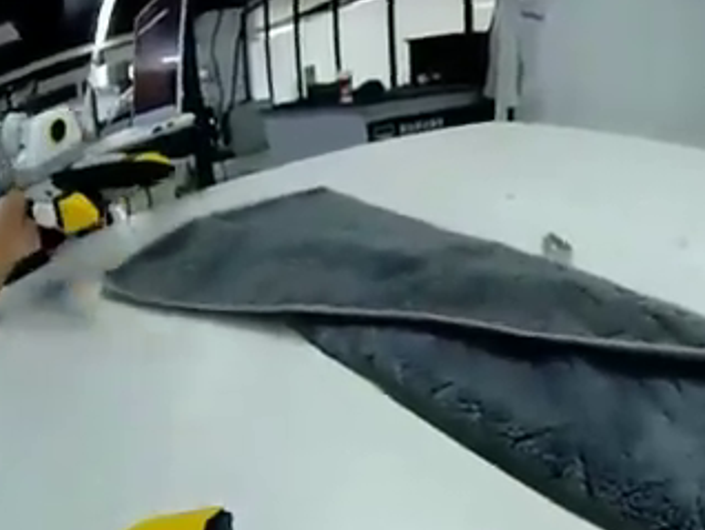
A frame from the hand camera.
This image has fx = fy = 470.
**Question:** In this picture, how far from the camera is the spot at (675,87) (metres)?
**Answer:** Approximately 1.971 m.

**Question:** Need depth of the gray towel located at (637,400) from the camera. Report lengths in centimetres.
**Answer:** Approximately 17.3 cm.

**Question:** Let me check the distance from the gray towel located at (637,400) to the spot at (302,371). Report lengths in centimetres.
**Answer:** Approximately 17.6 cm.

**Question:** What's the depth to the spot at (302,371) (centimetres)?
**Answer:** Approximately 26.0 cm.

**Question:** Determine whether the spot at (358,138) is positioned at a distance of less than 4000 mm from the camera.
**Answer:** Yep.

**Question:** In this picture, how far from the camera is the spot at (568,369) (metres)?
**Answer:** Approximately 0.203 m.

